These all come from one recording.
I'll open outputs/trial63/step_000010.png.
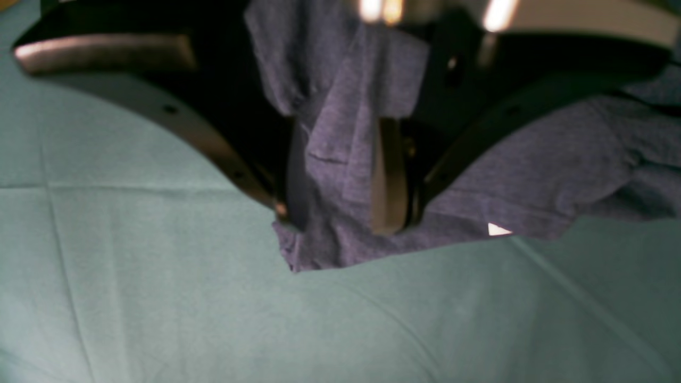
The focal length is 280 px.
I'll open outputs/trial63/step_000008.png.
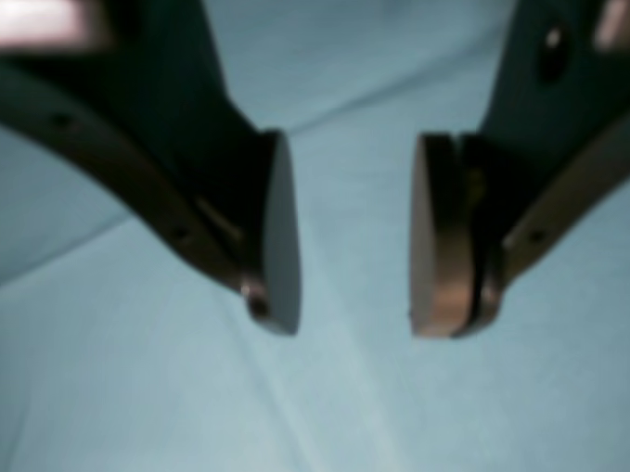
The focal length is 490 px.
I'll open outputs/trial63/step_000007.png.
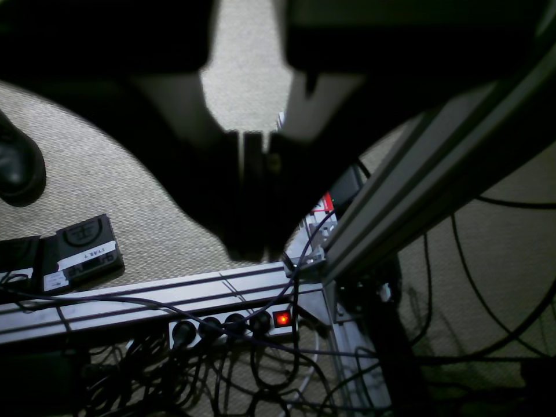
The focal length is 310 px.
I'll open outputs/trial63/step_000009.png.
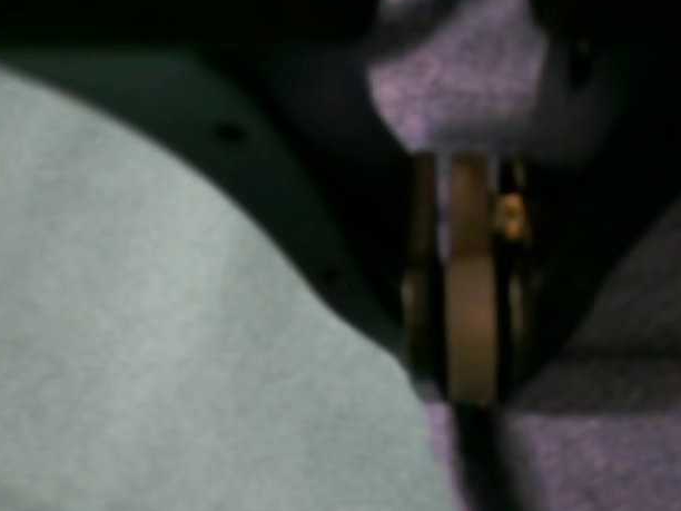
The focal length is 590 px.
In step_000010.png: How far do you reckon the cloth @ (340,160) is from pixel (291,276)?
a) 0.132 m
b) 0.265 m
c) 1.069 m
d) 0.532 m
a) 0.132 m
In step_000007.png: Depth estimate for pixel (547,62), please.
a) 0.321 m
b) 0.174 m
b) 0.174 m
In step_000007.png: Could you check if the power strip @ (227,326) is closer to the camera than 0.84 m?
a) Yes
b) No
a) Yes
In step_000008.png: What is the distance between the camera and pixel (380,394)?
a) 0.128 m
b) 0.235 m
b) 0.235 m
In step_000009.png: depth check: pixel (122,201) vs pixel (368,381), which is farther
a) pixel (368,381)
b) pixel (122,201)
b) pixel (122,201)
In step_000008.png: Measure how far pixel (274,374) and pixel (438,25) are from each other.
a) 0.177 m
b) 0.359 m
a) 0.177 m
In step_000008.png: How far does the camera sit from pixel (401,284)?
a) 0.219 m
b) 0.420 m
a) 0.219 m
